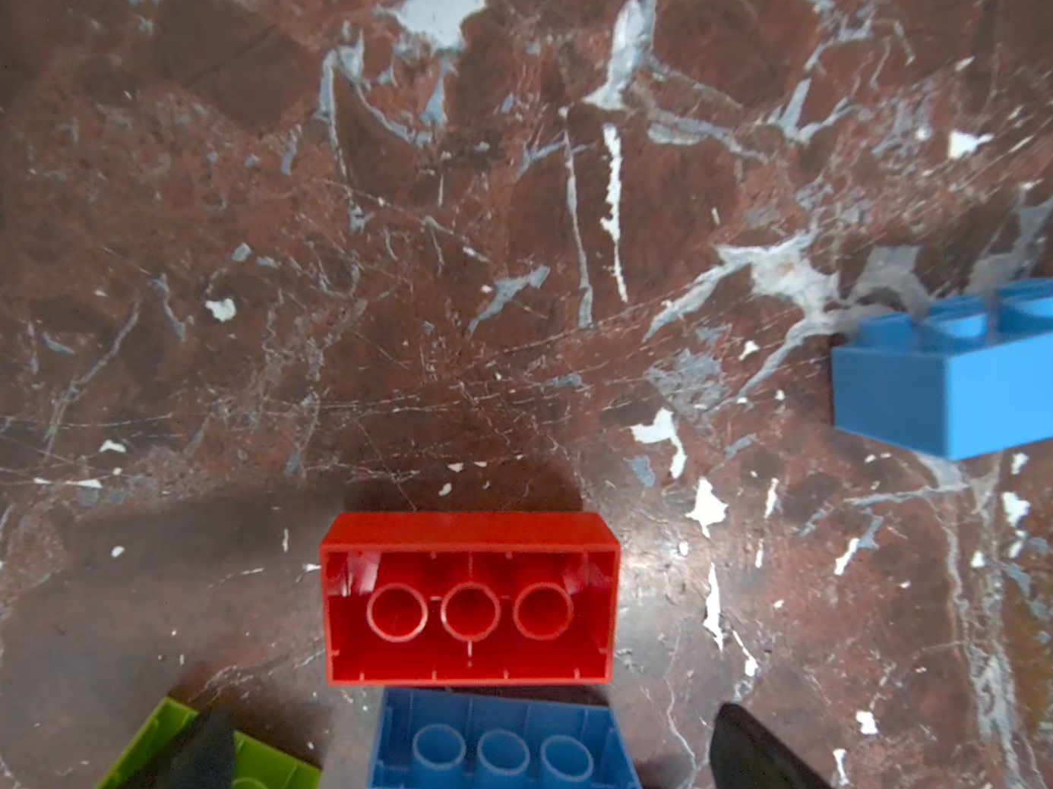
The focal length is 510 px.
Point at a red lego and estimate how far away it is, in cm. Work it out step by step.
Position in the image: (476, 598)
Edges: (323, 599), (616, 599)
Size in pixels = 616 - 323 = 293 px
True size ≈ 6.4 cm
Distance = focal length · true size / size in pixels = 510 · 6.4 / 293 = 11.1 cm
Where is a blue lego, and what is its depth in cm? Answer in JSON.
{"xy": [978, 380], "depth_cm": 9.6}
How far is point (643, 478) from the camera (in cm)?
13.0
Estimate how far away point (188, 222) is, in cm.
11.4
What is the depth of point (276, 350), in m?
0.120
